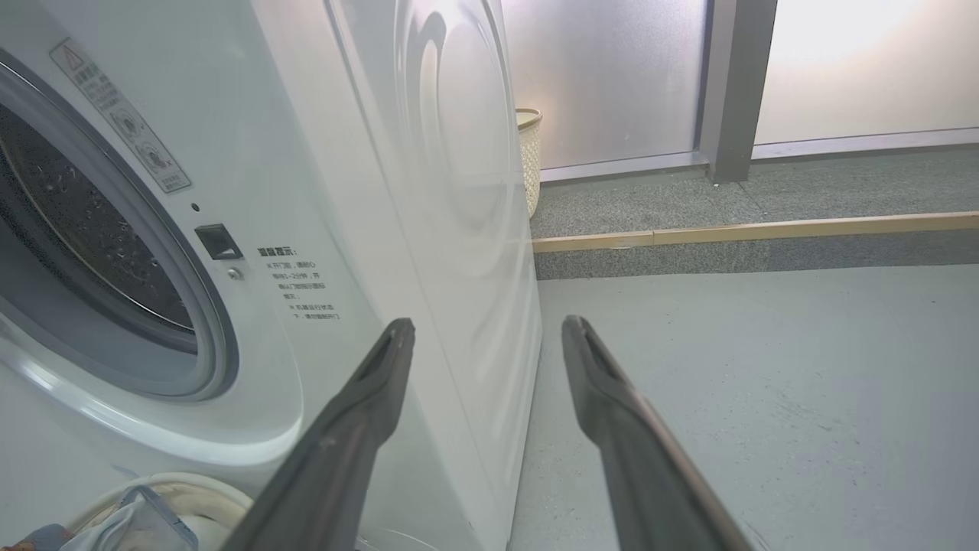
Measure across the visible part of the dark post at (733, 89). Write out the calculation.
Physical size ≈ 13.1 cm
Edge pixels: (705, 85), (761, 94)
Apparent size = √((761 − 705)² + (94 − 85)²) = 57 px
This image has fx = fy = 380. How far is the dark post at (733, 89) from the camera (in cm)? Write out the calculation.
Distance from the camera = focal length × physical size ÷ apparent size = 380 × 13.1 ÷ 57 = 87.3 cm
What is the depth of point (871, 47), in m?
0.84
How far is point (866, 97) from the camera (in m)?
0.90
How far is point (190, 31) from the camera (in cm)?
14.0
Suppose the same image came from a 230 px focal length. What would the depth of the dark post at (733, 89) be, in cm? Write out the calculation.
Distance from the camera = focal length × physical size ÷ apparent size = 230 × 13.1 ÷ 57 = 52.9 cm
